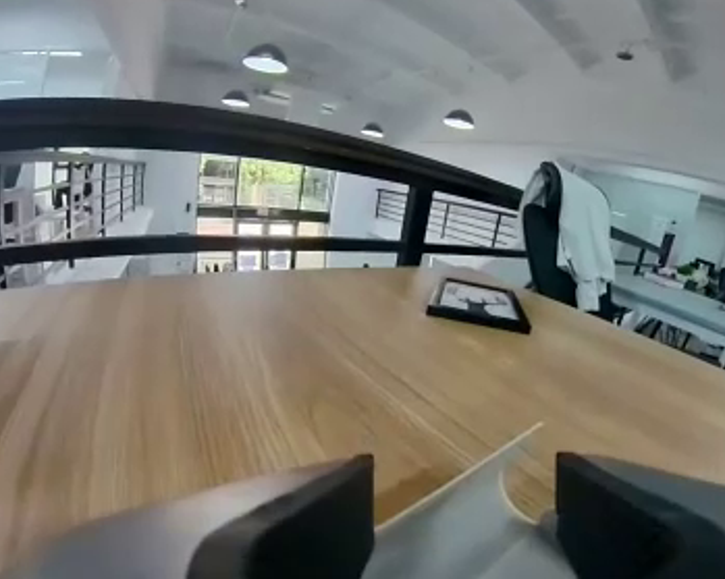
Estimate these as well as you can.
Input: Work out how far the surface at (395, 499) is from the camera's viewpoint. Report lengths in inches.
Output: 6.1 in.
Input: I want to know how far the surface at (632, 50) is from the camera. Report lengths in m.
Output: Somewhere near 2.438 m.
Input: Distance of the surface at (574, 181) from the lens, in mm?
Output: 743 mm or so.
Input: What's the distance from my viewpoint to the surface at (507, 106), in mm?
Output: 4841 mm, roughly.
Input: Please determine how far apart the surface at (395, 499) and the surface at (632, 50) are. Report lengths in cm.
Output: 506.6 cm
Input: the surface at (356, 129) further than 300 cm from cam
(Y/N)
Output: Y.
